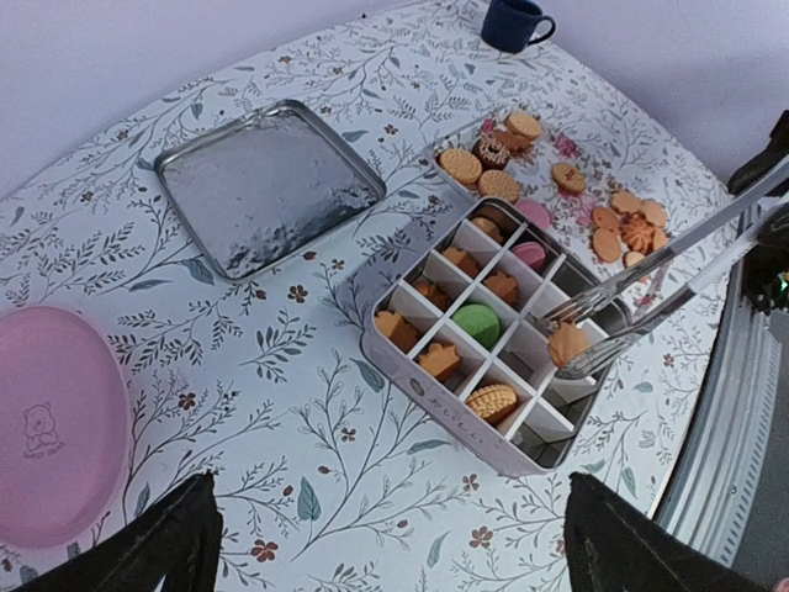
Tell me whether the jaws would still fall short of the green cookie once pushed 48 cm along their axis.
Answer: no
What side-to-side motion aligns the claw with the lid near <64, 418>? Report lengths in cm.
Answer: For the lid near <64, 418>: 25.9 cm to the left.
Determine whether the green cookie is positioned to the right of the gripper in the frame.
Answer: yes
In this picture, the grey divided box near <546, 407> is left of the gripper or right?
Answer: For the grey divided box near <546, 407>, it's right.
How far must you still advance to be level with the grey divided box near <546, 407>? Report lengths in cm.
Answer: 16.1 cm or so.
Along the gripper's forward direction, how far do the fingertips have left to the lid near <64, 418>? Report lengths in cm.
Answer: The lid near <64, 418> is 12.2 cm ahead.
